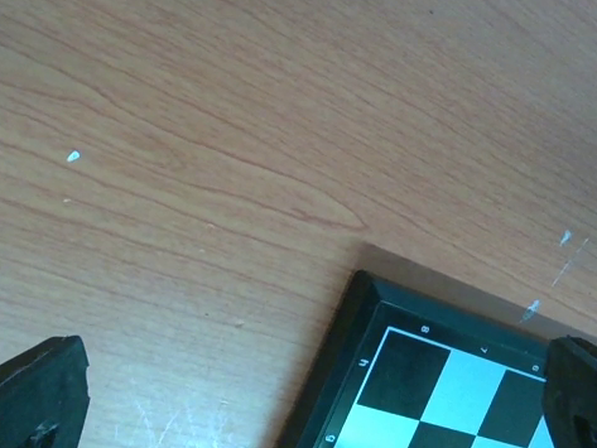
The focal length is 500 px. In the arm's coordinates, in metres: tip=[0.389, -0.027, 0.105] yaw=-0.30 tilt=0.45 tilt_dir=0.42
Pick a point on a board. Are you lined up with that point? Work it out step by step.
Board: pixel (419, 399)
Where the gripper would land: (229, 251)
Gap right in the image ≈ 0.072 m
Gap up in the image ≈ -0.064 m
Image right, in the arm's axes = (cos(yaw), sin(yaw)) = (cos(-0.30), sin(-0.30)) = (0.955, -0.296)
Image up, in the arm's axes = (-sin(yaw), cos(yaw)) = (0.296, 0.955)
Move = gap right × image right + gap up × image up = 0.072 × (0.955, -0.296) + (-0.064) × (0.296, 0.955) = (0.050, -0.082) m
Target = tip + move = (0.389, -0.027) + (0.050, -0.082) = (0.439, -0.109) m
Length of the move = √(0.050² + (-0.082)²) = 0.096 m
Lined up (within 0.02 m)? 0.096 ≥ 0.02, so no
